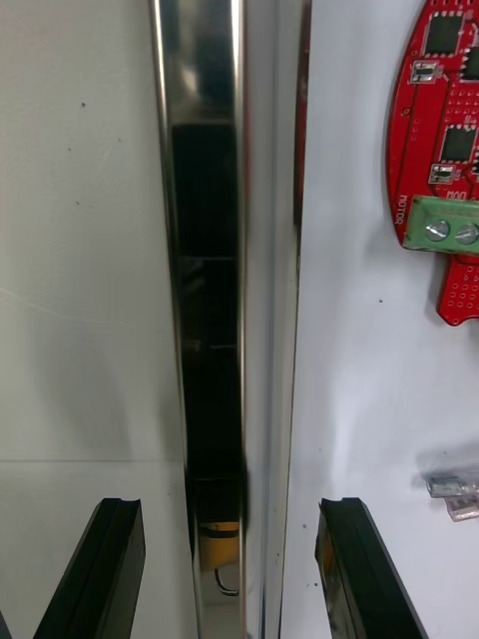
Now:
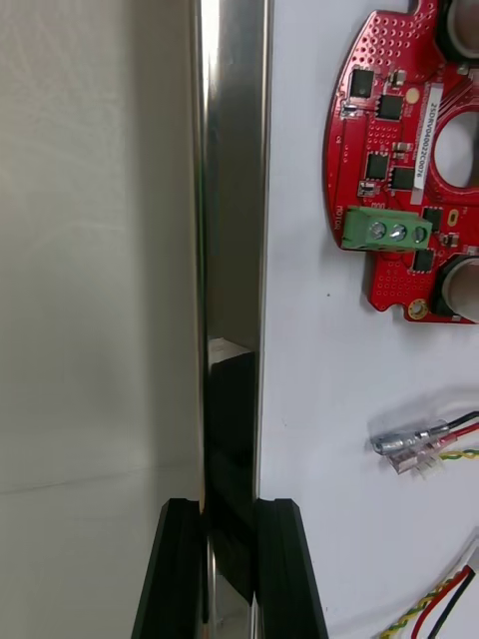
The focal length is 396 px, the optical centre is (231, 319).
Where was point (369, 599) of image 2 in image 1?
out of view
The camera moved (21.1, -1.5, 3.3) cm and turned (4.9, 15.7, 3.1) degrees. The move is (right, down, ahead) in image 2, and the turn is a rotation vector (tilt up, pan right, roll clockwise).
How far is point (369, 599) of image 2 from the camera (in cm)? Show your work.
Match in image 1: out of view, so can't triangulate
Depth ≈ 16.9 cm
